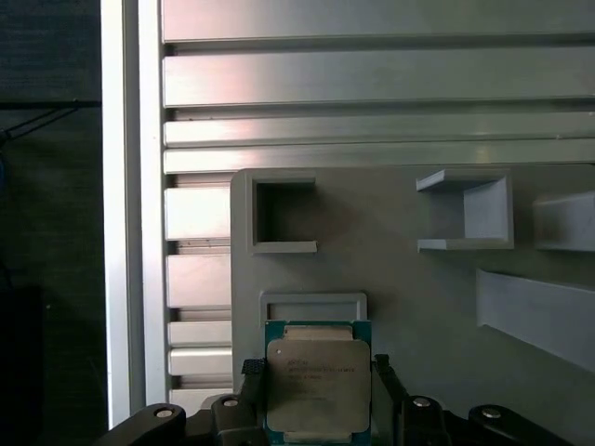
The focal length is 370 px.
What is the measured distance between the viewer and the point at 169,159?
0.724 ft

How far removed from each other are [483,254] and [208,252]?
161 millimetres

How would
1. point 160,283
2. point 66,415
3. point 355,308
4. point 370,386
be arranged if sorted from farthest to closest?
point 66,415
point 160,283
point 355,308
point 370,386

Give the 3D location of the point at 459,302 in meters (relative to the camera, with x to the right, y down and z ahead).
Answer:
(0.094, 0.043, 0.211)

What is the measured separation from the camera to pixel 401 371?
0.690 feet

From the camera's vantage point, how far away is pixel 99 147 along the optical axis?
3.546 feet

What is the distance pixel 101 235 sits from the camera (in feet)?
3.507

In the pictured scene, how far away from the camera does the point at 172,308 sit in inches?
8.70

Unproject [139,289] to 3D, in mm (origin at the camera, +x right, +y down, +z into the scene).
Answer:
(-94, 38, 222)

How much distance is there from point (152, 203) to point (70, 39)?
3.847ft

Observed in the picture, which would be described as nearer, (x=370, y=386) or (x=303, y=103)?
(x=370, y=386)

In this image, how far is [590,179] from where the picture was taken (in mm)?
214

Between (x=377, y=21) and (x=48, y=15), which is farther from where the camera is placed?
(x=48, y=15)

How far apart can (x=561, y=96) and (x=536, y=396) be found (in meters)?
0.178

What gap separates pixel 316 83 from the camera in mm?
221

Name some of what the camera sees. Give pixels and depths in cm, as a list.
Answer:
- cpu (319, 382): 14.4 cm

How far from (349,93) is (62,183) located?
1.120 meters

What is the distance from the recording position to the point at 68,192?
3.534 feet
